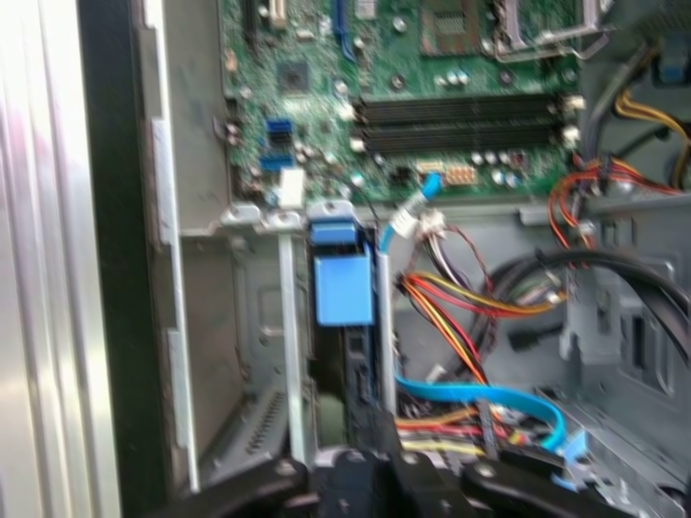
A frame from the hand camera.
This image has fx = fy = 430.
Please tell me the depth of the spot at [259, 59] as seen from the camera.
294 mm

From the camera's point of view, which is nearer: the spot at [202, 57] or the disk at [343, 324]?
the disk at [343, 324]

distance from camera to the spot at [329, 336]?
169 mm

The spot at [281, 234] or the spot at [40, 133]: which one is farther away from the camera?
the spot at [40, 133]

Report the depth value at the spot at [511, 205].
309 mm

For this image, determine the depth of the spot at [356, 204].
308 mm

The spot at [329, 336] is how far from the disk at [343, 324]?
8 mm

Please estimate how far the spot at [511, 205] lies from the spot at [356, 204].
112 mm

